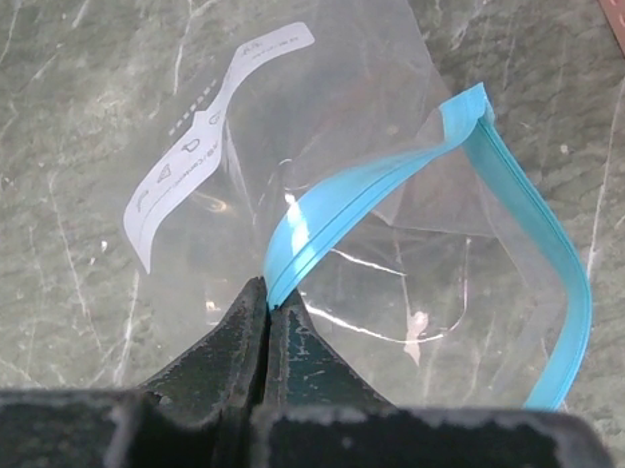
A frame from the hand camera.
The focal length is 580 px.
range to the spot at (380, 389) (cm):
37.3
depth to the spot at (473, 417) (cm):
3.4
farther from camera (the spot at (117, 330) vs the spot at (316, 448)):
spot at (117, 330)
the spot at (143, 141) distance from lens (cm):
38.7
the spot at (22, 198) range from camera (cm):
39.0
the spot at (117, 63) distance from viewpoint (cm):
39.0
